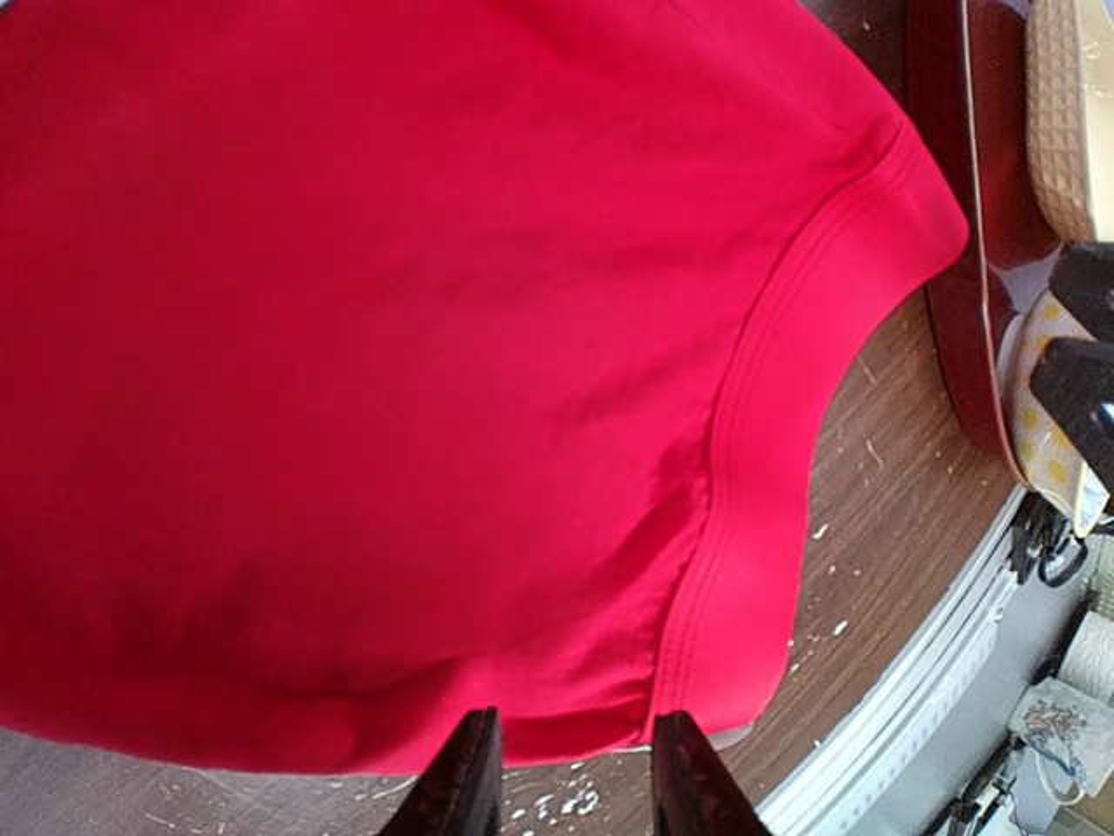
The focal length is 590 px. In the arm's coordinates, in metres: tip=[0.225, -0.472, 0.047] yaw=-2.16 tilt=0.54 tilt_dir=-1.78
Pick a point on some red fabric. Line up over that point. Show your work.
Red fabric: pixel (436, 326)
Where the gripper would land: (541, 688)
Error right in the picture: about -0.013 m
Error up in the picture: about 0.068 m
Picture right, in the arm's axes = (cos(yaw), sin(yaw)) = (cos(-2.16), sin(-2.16)) = (-0.556, -0.831)
Picture up, in the arm's axes = (-sin(yaw), cos(yaw)) = (0.831, -0.556)
Move = error right * picture right + error up * picture up = -0.013 * (-0.556, -0.831) + 0.068 * (0.831, -0.556) = (0.064, -0.027) m
Target = tip + move = (0.225, -0.472) + (0.064, -0.027) = (0.289, -0.499) m
Distance to move = sqrt(0.064^2 + (-0.027)^2) = 0.069 m
Lined up before moving (within 0.02 m)? 0.069 >= 0.02, so no
